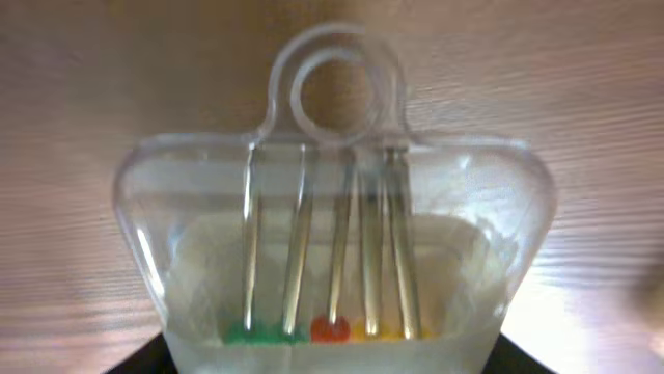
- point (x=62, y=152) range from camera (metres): 0.115
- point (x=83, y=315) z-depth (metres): 0.145
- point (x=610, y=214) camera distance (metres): 0.124
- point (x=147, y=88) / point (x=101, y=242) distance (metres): 0.066
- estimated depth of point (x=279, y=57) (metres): 0.102
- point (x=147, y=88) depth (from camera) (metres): 0.106
